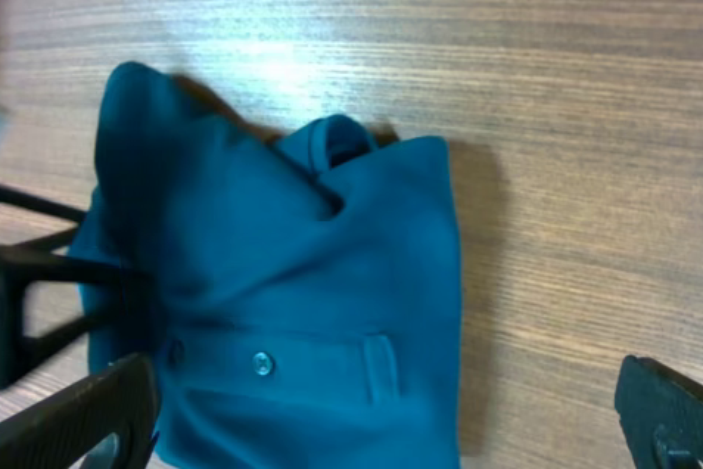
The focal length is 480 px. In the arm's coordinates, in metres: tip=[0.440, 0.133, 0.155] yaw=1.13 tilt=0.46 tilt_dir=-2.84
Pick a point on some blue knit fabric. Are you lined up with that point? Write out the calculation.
Blue knit fabric: at (289, 235)
Spot straight below the gripper: (497, 240)
Gap right in the image ≈ -0.095 m
Gap up in the image ≈ 0.005 m
Image right, in the arm's axes = (cos(yaw), sin(yaw)) = (cos(1.13), sin(1.13)) = (0.427, 0.904)
Image up, in the arm's axes = (-sin(yaw), cos(yaw)) = (-0.904, 0.427)
Move = gap right × image right + gap up × image up = -0.095 × (0.427, 0.904) + 0.005 × (-0.904, 0.427) = (-0.045, -0.084) m
Goal = tip + move = (0.440, 0.133) + (-0.045, -0.084) = (0.395, 0.049) m
Distance to move = √((-0.045)² + (-0.084)²) = 0.095 m
Lined up (within 0.02 m)? 0.095 ≥ 0.02, so no
